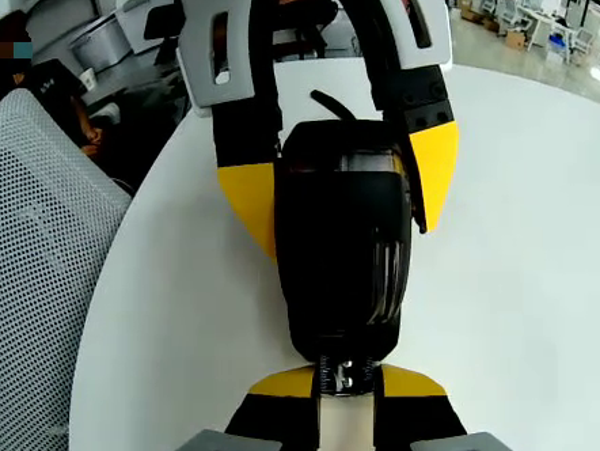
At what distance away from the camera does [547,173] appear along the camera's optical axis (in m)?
0.183

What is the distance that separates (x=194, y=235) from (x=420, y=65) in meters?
0.169

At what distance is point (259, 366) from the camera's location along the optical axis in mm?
134

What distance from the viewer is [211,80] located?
0.292 ft

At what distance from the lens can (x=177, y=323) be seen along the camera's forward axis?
0.505 ft

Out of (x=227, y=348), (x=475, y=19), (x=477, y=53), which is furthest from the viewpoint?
(x=475, y=19)

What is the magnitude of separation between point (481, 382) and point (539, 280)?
0.076 meters

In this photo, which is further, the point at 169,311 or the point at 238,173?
the point at 169,311

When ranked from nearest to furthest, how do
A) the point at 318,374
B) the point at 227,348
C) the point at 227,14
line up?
the point at 227,14, the point at 318,374, the point at 227,348

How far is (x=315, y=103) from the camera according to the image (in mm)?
304

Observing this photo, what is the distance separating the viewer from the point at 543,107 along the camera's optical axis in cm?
25.9

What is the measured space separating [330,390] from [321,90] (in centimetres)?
32.1

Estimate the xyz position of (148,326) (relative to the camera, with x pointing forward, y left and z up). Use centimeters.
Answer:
(15.5, 9.7, -6.2)

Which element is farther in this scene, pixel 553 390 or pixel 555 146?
pixel 555 146

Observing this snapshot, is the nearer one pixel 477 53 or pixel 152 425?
pixel 152 425

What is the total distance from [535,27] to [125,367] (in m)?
3.903

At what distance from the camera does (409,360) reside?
124mm

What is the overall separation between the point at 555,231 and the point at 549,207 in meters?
0.026

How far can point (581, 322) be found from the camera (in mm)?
103

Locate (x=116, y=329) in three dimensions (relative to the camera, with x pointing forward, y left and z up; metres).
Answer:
(0.156, 0.127, -0.068)

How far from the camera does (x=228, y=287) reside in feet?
0.538

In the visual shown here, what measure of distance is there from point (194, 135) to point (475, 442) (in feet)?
1.030

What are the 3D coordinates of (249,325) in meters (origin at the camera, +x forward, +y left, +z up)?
(0.148, 0.029, -0.054)
